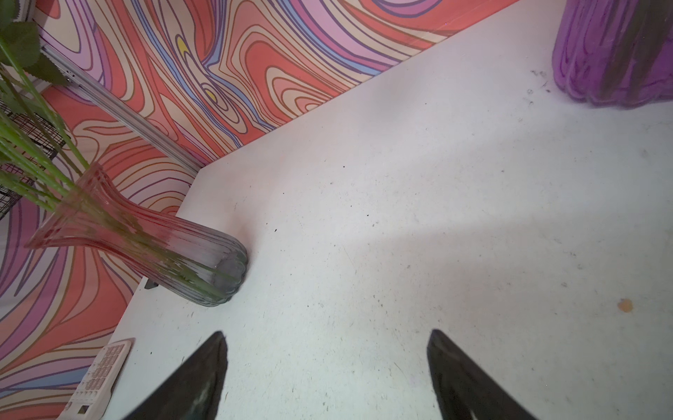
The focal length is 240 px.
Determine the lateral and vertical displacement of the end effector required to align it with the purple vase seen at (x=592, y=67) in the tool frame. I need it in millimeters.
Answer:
To line the gripper up with the purple vase seen at (x=592, y=67) in its own frame, it should move 218 millimeters right and 98 millimeters up.
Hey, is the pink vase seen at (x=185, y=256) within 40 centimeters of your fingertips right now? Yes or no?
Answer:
yes
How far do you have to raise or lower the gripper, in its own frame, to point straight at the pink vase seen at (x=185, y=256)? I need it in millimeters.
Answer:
The gripper's vertical error to the pink vase seen at (x=185, y=256), expressed in its own frame, is 100 millimeters down.
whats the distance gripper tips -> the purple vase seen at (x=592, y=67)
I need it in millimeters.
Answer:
From the end effector fingertips to the purple vase seen at (x=592, y=67) it is 282 millimeters.
